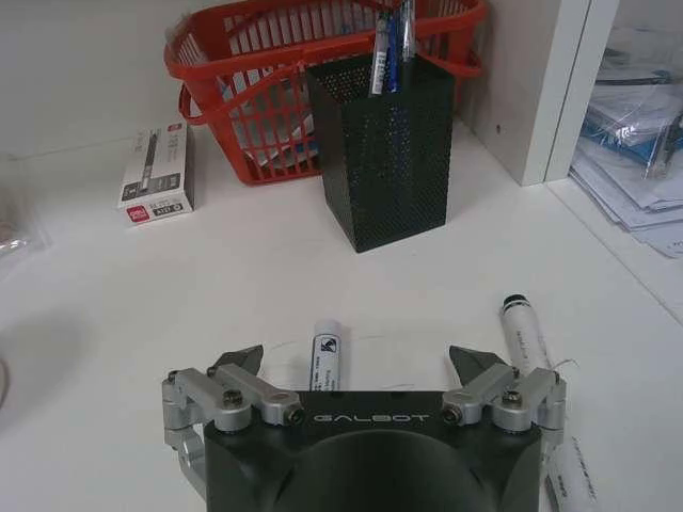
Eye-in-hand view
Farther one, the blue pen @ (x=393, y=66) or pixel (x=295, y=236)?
The farther one is pixel (x=295, y=236).
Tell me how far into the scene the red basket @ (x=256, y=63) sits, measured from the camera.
Depth: 286mm.
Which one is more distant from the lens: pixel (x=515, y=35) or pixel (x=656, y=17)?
Probably pixel (x=656, y=17).
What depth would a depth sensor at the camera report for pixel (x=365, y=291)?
271mm from the camera.
